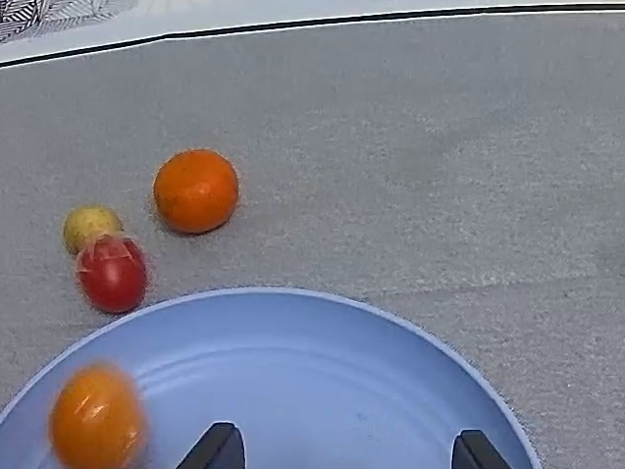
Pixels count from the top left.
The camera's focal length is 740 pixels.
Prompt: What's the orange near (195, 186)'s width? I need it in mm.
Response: 39mm.

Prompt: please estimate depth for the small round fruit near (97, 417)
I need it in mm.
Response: 226mm.

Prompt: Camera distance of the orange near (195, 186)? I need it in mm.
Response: 321mm.

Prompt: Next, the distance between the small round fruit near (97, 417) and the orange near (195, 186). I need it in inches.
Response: 5.0in.

